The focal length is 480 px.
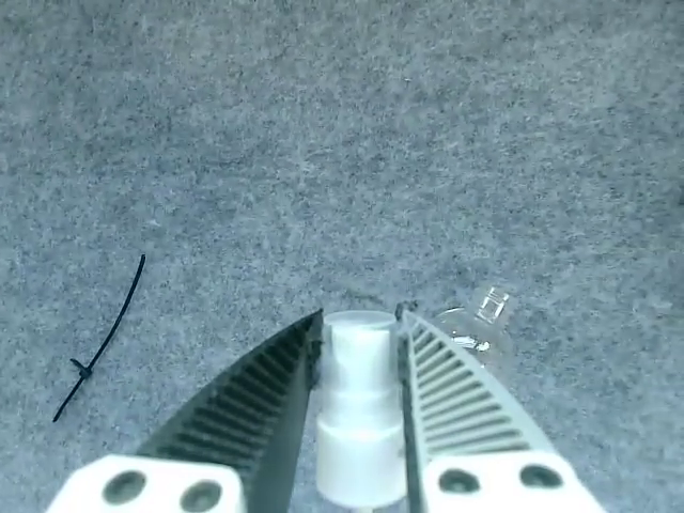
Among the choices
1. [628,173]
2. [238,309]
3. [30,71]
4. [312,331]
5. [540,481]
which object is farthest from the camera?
[30,71]

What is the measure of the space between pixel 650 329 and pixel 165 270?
0.795ft

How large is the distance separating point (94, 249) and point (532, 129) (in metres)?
0.239

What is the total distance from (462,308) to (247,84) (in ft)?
0.524

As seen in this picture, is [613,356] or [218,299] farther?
[218,299]

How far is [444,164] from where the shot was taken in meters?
0.237

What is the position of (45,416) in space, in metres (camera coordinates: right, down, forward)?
(-0.170, 0.092, 0.277)

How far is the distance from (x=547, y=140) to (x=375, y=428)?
0.557 feet

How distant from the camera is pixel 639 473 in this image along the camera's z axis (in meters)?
0.223

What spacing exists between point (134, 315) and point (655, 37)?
0.294 meters

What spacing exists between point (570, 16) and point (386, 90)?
0.091 m

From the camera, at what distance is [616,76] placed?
223 millimetres

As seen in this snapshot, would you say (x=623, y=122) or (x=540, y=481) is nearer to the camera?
(x=540, y=481)

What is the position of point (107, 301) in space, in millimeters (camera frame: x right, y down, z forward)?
(-130, 26, 270)

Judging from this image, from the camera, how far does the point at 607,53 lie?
0.734 feet

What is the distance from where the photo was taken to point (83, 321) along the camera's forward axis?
0.893 feet

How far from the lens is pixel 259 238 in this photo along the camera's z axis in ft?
0.833

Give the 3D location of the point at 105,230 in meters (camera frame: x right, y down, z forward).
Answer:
(-0.132, -0.014, 0.270)

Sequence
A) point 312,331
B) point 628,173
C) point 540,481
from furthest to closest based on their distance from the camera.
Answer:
point 628,173
point 312,331
point 540,481

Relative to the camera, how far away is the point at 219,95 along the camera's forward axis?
257mm

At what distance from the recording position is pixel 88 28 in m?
0.271

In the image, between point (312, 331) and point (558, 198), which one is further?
point (558, 198)

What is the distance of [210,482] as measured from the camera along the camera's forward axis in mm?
75
